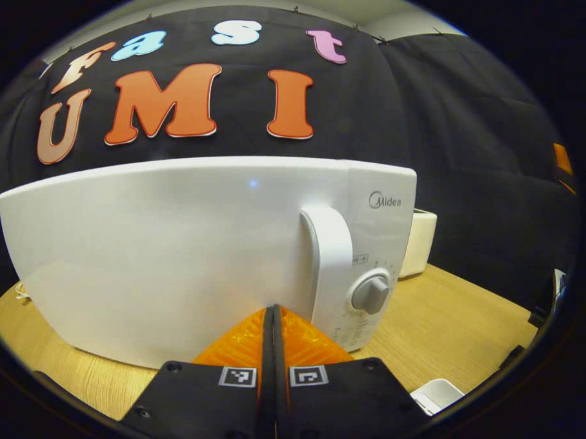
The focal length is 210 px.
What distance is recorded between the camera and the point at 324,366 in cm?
6.2

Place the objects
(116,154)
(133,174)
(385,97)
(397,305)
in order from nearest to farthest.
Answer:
(133,174) < (397,305) < (116,154) < (385,97)

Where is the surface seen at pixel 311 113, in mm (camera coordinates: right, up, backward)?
(72, 401, -606)

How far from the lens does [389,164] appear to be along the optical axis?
0.745 m

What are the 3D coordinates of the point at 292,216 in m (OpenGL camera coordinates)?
(0.000, 0.002, -0.121)

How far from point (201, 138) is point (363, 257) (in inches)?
21.69

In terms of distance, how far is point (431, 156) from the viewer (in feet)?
2.314

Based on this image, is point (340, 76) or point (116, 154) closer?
point (116, 154)

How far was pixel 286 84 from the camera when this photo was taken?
0.548 meters

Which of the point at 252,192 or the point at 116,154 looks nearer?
the point at 252,192

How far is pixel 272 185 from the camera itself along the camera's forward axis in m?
0.113

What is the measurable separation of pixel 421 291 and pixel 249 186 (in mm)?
426

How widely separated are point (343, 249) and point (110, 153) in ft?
2.182

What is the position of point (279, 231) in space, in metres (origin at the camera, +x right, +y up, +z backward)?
(-0.008, -0.008, -0.121)

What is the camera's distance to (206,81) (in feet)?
1.465

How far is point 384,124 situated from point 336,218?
82.4 cm

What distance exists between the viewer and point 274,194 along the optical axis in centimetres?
11.5

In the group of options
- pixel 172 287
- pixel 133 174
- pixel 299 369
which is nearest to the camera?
pixel 299 369

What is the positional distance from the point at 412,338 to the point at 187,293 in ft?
1.001

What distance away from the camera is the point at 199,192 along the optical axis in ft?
0.338

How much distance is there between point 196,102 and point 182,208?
560 mm

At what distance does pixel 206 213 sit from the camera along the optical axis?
0.352 ft

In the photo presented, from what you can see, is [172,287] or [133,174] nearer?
[133,174]
